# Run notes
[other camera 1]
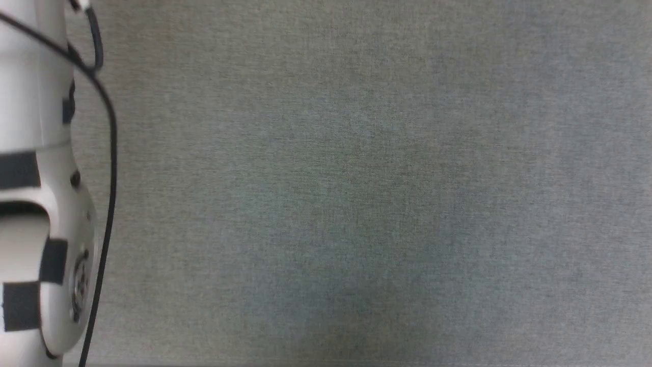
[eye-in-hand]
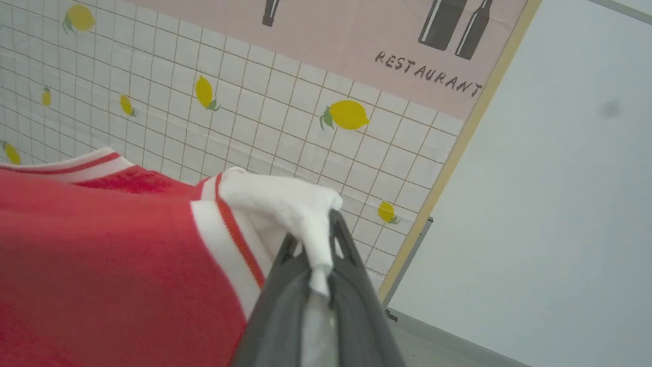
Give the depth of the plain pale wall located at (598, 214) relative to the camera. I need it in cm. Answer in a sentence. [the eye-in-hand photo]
The plain pale wall located at (598, 214) lies at roughly 67.3 centimeters from the camera.
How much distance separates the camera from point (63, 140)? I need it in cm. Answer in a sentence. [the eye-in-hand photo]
The estimated depth of point (63, 140) from the camera is 71.7 centimeters.
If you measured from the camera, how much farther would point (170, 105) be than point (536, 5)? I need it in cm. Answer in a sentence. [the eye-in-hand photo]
The depth of point (170, 105) exceeds that of point (536, 5) by 17.5 centimeters.
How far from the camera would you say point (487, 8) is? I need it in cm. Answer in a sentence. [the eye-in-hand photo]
The camera is separated from point (487, 8) by 46.5 centimeters.
